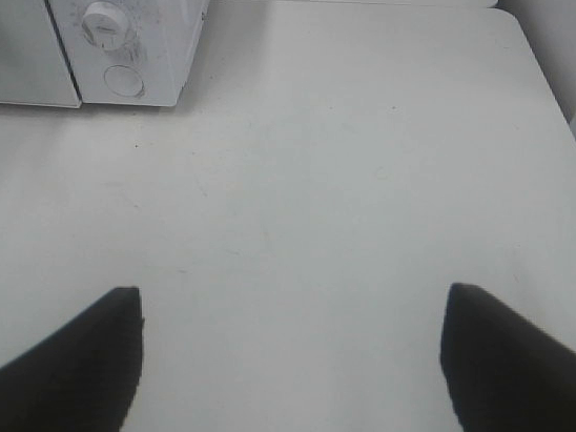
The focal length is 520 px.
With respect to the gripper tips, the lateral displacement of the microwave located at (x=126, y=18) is 13 cm left.
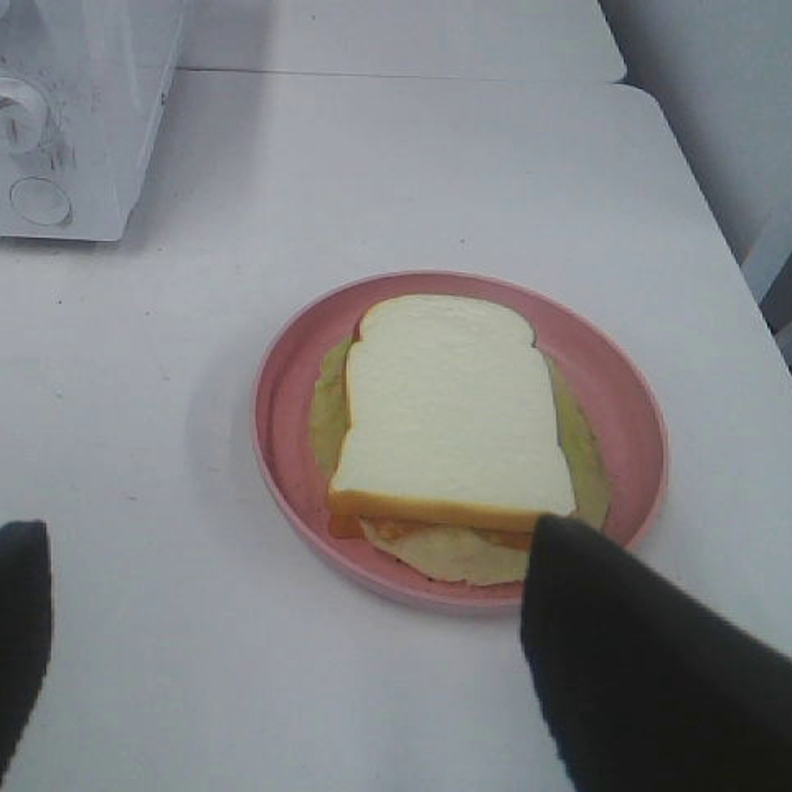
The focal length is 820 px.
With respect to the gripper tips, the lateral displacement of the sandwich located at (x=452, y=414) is 8 cm right.
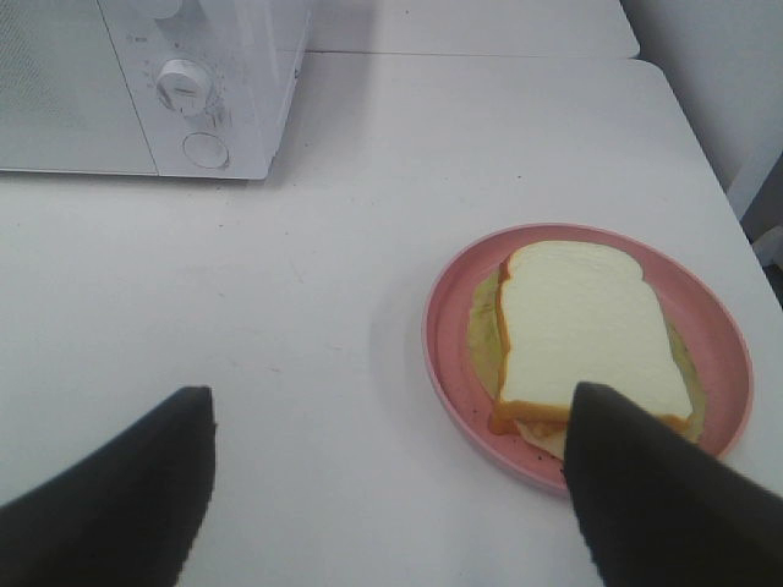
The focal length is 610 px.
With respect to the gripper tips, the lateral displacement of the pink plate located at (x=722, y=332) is 22 cm right.
